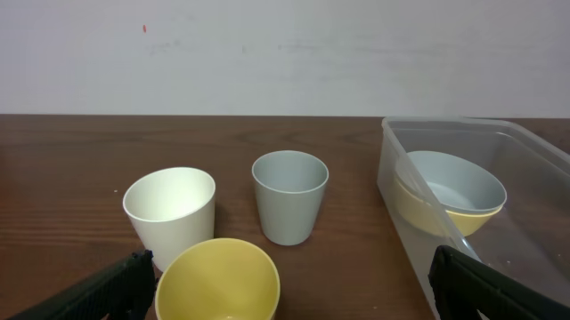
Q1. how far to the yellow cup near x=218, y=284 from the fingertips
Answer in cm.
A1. 15.5

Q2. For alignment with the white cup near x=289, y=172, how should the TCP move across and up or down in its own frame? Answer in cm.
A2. right by 0.3 / down by 8.5

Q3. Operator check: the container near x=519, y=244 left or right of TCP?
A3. right

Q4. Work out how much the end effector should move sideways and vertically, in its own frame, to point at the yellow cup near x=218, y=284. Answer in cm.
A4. left by 5.3 / down by 11.5

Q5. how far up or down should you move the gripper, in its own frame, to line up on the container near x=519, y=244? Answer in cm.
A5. down by 15.8

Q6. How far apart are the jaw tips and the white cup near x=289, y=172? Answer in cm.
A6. 23.4

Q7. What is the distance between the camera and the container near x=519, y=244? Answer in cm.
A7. 32.8

